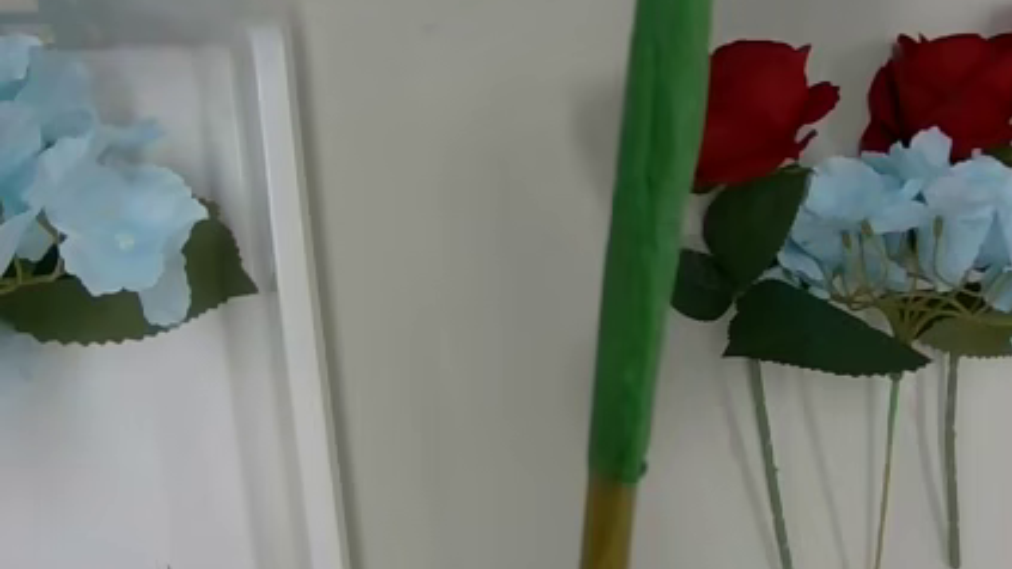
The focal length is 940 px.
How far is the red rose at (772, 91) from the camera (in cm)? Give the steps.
Actual size ~ 5.8 cm
Endpoints: (761, 175), (779, 44)
Size in the image = sqrt((779 - 761)**2 + (175 - 44)**2) = 132 px
Depth = focal length * actual size / size in the image = 940 * 5.8 / 132 = 41.3 cm
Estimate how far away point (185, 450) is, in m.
0.39
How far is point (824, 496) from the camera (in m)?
0.53
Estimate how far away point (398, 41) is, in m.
0.41
